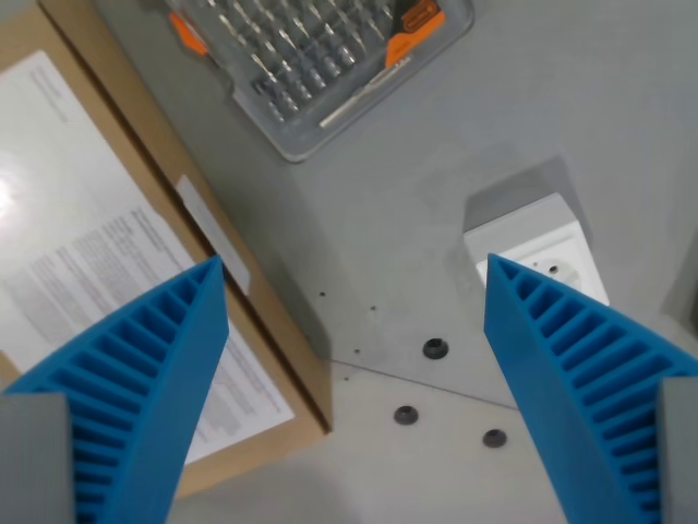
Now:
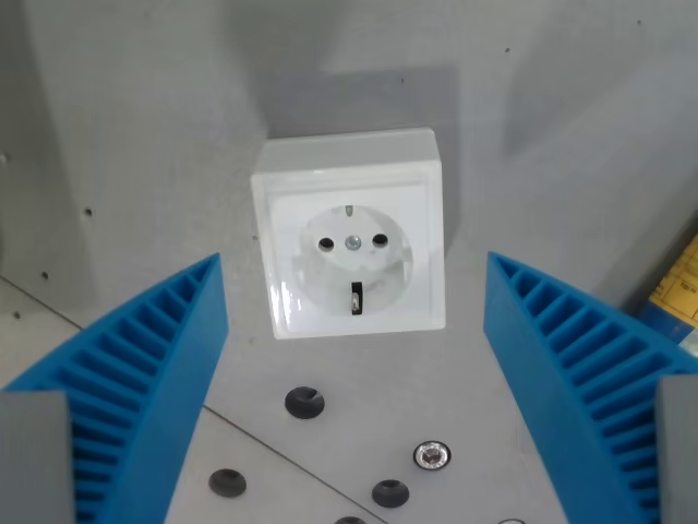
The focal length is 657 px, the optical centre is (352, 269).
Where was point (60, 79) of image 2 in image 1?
[342, 244]
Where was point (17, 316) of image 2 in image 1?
[347, 379]
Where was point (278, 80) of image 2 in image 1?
[460, 200]
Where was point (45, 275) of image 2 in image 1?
[357, 351]
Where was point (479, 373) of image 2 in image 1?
[636, 319]
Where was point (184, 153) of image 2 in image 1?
[418, 257]
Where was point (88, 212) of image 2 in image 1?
[373, 308]
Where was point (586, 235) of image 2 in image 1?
[674, 215]
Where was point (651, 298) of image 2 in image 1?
out of view
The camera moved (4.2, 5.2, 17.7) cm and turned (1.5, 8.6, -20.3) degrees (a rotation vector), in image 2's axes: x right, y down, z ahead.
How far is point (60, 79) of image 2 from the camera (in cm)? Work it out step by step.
Same point in image 1: (342, 244)
Lens distortion: small
Without the rotation = (342, 244) rotated by (-1.5, -8.6, 20.3) degrees = (251, 241)
Disparity in x = 251 − 60 = 191 px
Pixels from centre = 251 − 352 = -101 px
Depth = (focal length × move right − pixels from centre × move ahead) ÷ disparity = (657 × 4.2 − (-101) × 17.7) ÷ 191 = (2759.4 − (-1787.7)) ÷ 191 = 4547.1 ÷ 191 = 23.8 cm
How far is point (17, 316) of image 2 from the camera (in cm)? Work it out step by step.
Same point in image 1: (347, 379)
Lens distortion: small
Without the rotation = (347, 379) rotated by (-1.5, -8.6, 20.3) degrees = (207, 372)
Disparity in x = 207 − 17 = 190 px
Pixels from centre = 207 − 352 = -145 px
Depth = (focal length × move right − pixels from centre × move ahead) ÷ disparity = (657 × 4.2 − (-145) × 17.7) ÷ 190 = (2759.4 − (-2566.5)) ÷ 190 = 5325.9 ÷ 190 = 28.0 cm
